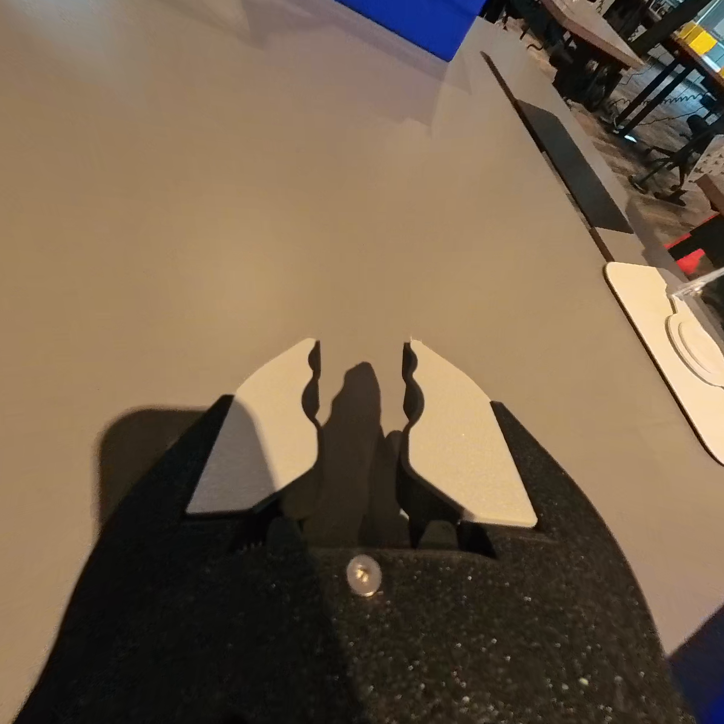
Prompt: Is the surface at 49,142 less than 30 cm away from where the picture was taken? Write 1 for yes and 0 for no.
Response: 1

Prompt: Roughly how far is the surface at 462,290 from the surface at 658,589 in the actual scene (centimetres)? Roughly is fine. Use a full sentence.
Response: The segment joining the surface at 462,290 and the surface at 658,589 has a length of 23 cm.

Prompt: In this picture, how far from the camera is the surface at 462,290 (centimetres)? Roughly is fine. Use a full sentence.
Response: The distance from the camera to the surface at 462,290 is 24 cm.

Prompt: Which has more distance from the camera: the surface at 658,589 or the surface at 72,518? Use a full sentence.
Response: Checking the surface at 72,518 against the surface at 658,589, the farther from the camera turns out to be the surface at 658,589.

